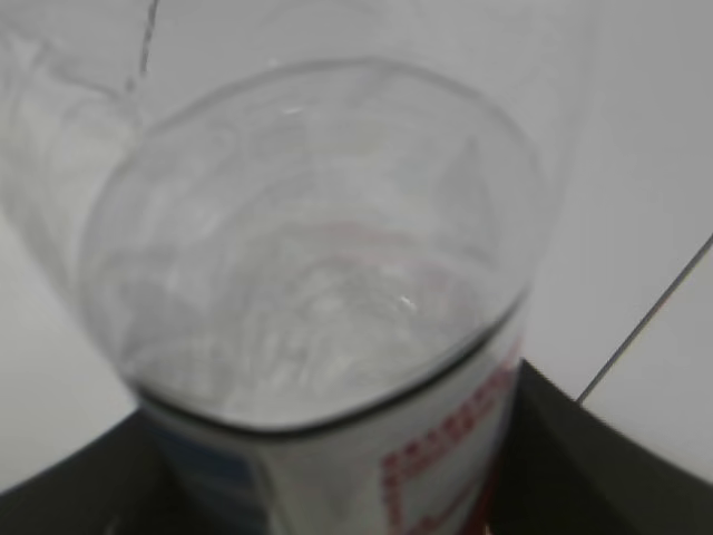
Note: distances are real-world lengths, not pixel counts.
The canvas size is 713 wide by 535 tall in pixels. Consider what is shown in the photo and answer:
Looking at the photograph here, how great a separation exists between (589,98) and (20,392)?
320 millimetres

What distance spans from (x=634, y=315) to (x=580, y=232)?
0.06 m

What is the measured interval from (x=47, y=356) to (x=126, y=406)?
4.7 cm

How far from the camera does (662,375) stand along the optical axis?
0.32 m

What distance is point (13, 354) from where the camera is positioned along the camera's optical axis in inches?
10.33

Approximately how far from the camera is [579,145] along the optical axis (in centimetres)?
31.0

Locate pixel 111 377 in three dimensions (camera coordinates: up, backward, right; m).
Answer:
(-0.064, -0.271, -0.122)

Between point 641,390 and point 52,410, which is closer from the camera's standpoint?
point 52,410

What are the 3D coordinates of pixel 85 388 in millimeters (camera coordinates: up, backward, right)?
(-67, -261, -130)

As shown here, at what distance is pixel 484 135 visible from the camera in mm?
314

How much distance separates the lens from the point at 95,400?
10.15 inches

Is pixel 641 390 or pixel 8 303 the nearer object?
pixel 8 303

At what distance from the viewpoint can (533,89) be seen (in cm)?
31.3

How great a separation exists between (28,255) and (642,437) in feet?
1.26

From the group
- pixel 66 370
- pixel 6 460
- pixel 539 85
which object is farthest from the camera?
pixel 539 85

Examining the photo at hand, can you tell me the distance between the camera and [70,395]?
0.26 metres

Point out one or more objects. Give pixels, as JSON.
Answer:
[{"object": "bottle", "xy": [324, 280]}]

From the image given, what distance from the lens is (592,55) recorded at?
0.982 ft
